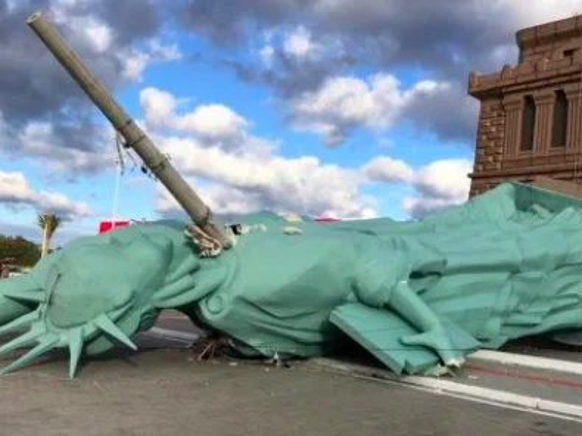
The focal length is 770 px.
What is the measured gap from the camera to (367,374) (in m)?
10.6

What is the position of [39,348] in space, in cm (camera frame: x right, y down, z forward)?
(-287, 149, 901)

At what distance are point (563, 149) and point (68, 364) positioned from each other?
11.9 m

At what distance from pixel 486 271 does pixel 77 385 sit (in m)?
6.35

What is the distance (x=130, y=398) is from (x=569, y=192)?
1004 cm

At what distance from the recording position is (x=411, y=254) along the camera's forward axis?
10976 millimetres

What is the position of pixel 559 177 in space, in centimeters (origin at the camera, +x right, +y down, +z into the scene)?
(608, -92, 1725)

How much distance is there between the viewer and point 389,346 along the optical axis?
387 inches

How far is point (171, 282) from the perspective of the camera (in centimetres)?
1001

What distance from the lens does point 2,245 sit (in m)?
69.3

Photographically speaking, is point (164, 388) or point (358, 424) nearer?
point (358, 424)

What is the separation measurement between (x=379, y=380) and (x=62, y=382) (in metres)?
3.97

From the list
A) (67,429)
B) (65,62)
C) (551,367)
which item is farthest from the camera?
(551,367)

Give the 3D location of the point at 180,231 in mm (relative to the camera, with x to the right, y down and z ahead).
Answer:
(-1509, 194, 10724)

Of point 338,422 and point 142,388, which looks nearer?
point 338,422

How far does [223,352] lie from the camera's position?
1188 centimetres

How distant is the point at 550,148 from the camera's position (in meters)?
17.6

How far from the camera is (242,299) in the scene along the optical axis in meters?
10.00

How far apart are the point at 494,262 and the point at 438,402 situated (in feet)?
12.7

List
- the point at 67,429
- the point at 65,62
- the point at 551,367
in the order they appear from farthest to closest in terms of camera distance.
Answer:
the point at 551,367, the point at 65,62, the point at 67,429

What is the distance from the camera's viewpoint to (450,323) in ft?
34.8

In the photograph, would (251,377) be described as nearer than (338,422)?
No

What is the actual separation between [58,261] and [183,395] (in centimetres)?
237
